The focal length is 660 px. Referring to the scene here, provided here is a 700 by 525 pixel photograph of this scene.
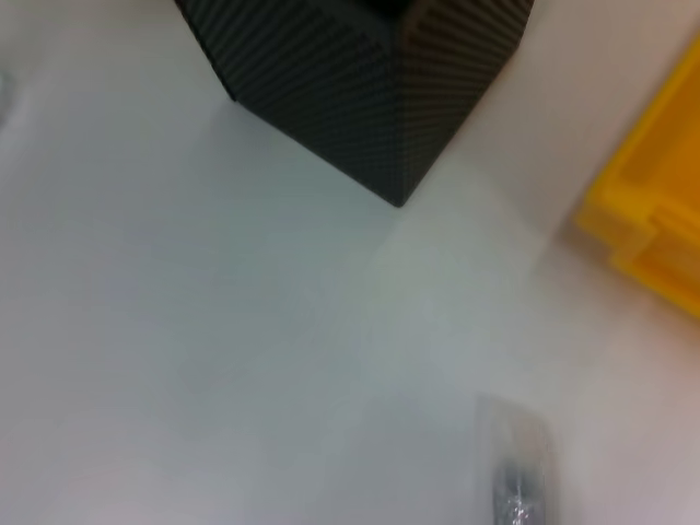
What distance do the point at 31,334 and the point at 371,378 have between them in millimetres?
109

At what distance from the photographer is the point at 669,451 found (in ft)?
0.64

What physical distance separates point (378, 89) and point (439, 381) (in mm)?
98

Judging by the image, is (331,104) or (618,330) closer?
(331,104)

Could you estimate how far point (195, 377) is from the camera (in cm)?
20.7

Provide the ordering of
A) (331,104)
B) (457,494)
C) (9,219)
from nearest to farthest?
1. (331,104)
2. (457,494)
3. (9,219)

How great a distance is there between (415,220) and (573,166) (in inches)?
2.13

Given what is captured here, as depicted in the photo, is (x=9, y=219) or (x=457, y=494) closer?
(x=457, y=494)

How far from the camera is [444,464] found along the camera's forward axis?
0.20 meters

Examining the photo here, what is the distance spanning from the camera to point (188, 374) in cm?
20.7

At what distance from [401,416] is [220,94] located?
0.12 m

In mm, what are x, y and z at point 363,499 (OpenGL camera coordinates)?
(2, -69, -196)

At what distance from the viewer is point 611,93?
0.724ft

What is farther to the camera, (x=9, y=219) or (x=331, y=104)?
(x=9, y=219)

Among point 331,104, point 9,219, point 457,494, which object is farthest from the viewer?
point 9,219

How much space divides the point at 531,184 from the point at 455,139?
0.03 m

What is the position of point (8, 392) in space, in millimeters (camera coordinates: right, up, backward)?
(-109, -40, -209)

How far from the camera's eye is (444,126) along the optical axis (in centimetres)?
19.6

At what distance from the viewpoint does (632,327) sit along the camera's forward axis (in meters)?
0.20

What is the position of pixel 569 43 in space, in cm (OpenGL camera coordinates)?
(7.2, 7.5, -22.6)

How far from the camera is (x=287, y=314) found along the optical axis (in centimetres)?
21.0

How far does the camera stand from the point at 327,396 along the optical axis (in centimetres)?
20.3

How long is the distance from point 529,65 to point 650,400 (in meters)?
0.12
